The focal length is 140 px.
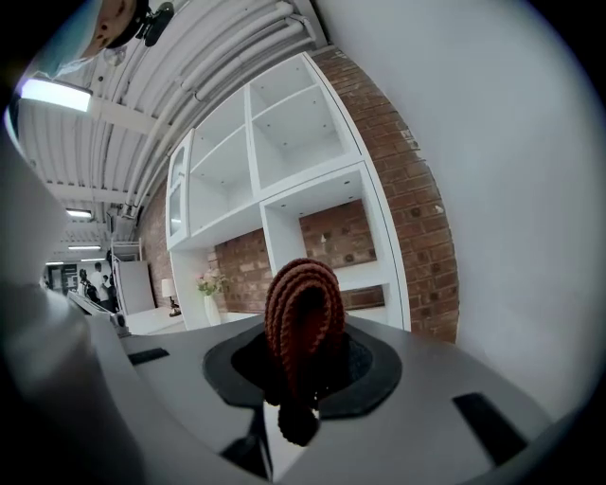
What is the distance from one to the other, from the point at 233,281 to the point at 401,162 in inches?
44.43

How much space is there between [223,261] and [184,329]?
87.5 cm

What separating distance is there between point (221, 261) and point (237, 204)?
43.2cm

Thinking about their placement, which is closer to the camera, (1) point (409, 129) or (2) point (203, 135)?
(1) point (409, 129)

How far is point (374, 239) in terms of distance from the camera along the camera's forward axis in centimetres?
41.8

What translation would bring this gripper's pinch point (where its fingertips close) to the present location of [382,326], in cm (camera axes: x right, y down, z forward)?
(5.5, 0.0, -3.2)

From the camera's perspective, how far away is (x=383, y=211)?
0.877 ft

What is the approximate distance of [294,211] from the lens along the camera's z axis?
488mm

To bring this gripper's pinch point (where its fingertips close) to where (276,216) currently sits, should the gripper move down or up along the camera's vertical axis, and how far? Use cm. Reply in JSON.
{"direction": "up", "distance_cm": 12.5}

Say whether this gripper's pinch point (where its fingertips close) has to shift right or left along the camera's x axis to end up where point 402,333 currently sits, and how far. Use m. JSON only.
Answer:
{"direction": "right", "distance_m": 0.062}

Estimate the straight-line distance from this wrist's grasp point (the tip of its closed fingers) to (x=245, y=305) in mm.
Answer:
872

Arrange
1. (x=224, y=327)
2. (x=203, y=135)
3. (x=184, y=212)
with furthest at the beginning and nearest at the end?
(x=203, y=135) > (x=184, y=212) > (x=224, y=327)

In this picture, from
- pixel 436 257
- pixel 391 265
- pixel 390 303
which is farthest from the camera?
pixel 436 257

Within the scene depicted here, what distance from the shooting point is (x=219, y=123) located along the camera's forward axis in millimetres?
611

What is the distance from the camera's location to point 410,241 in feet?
1.634

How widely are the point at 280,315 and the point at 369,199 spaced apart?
29.2 centimetres

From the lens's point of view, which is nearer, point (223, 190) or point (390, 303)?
point (390, 303)

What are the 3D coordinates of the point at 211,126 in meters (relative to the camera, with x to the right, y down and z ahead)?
(-0.533, -0.659, 0.610)

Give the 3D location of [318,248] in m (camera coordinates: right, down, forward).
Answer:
(0.066, 0.037, 0.641)

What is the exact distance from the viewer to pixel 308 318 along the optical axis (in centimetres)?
7.4

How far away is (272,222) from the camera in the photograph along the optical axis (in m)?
0.394

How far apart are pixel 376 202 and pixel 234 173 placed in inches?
28.76

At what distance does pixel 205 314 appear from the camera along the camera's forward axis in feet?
2.361

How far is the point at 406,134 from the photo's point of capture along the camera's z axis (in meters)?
0.486

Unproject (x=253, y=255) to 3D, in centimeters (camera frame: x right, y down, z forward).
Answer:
(-28.9, 8.5, 78.9)

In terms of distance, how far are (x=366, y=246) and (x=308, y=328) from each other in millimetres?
554

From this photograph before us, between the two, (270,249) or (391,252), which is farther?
(270,249)
